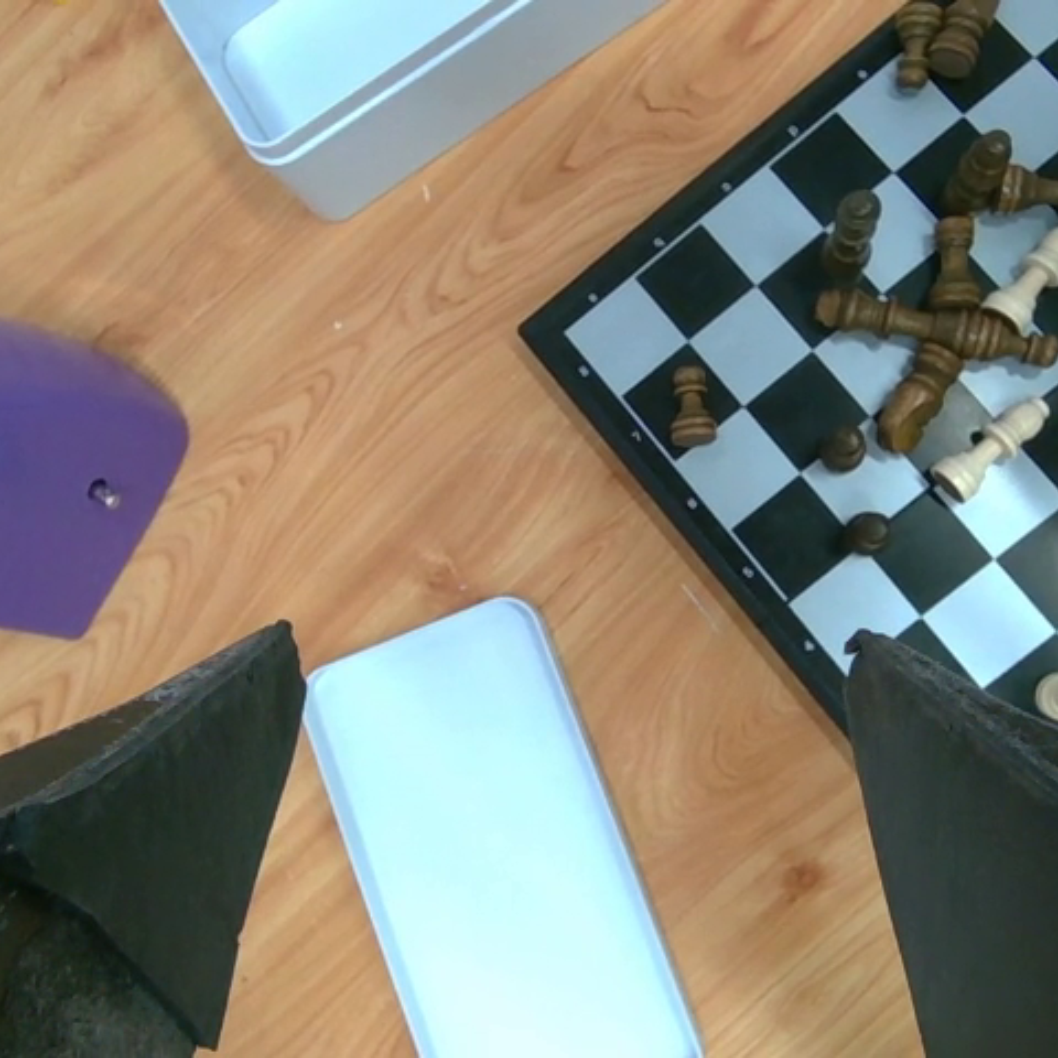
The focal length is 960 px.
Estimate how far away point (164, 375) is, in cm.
39.9
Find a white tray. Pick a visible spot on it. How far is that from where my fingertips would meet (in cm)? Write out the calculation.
Where the fingertips would meet: pixel (572, 650), depth ≈ 14.9 cm
White tray: pixel (483, 832), depth ≈ 36.0 cm
Forward = object depth − fingertip depth = 36.0 − 14.9 = 21.1 cm
Right of the fingertips ≈ -3.5 cm
Down from the fingertips ≈ 9.4 cm
Straight-line distance = √(forward² + right² + down²) = √(21.1² + (-3.5)² + 9.4²) = 23.4 cm
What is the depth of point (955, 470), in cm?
31.6
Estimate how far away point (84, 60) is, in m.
0.416
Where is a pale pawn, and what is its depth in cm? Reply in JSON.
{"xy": [1048, 263], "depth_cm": 31.7}
